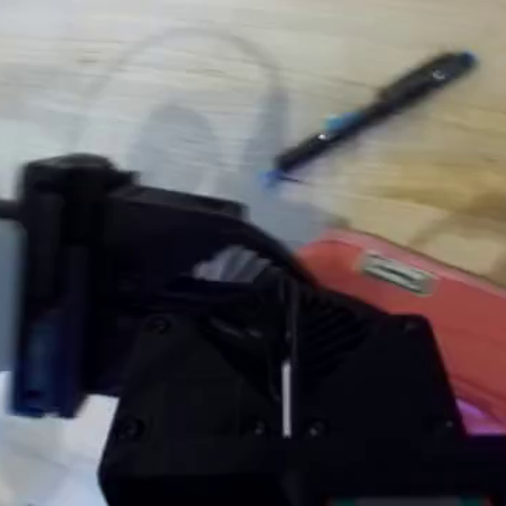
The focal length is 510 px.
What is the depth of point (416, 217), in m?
0.299
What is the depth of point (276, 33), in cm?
33.0
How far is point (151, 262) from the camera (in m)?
0.197
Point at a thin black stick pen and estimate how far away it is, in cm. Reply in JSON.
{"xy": [449, 68], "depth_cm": 28.7}
